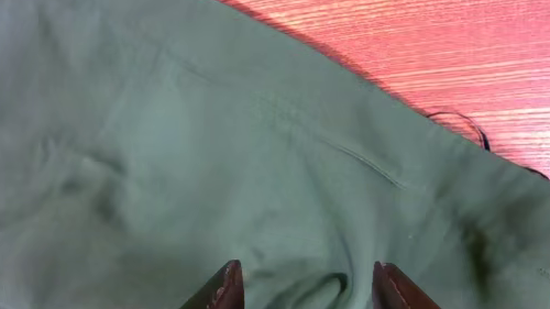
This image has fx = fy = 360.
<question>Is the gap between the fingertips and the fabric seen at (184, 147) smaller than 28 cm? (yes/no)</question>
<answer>Yes.</answer>
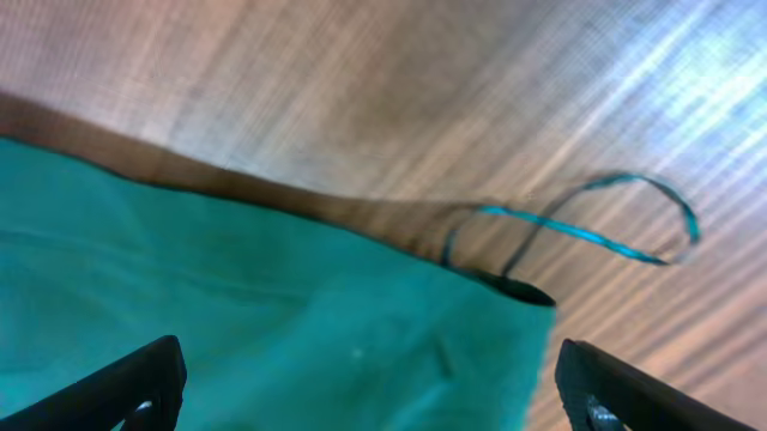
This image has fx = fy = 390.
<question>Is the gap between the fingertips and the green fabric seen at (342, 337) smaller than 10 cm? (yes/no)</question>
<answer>Yes.</answer>
